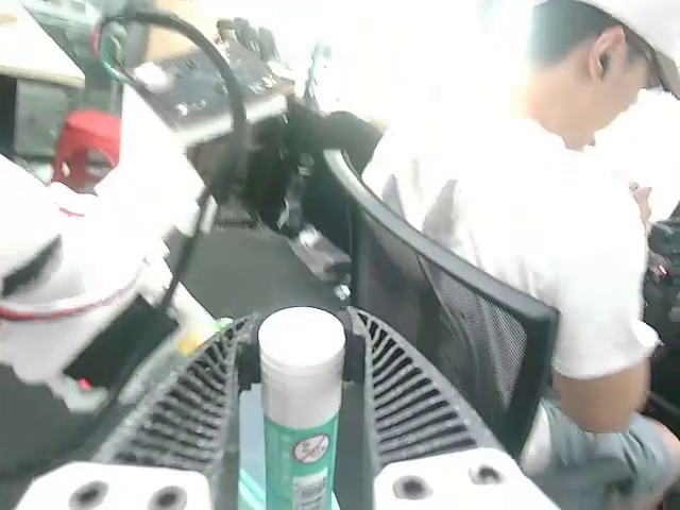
Depth reading at point (233, 253)?
=> 723 mm
Can you tell me which is farther away, point (49, 426) or point (307, 298)?
=> point (307, 298)
point (601, 289) further than 200 mm from cam
Write 1 for yes and 0 for no.
=> 1
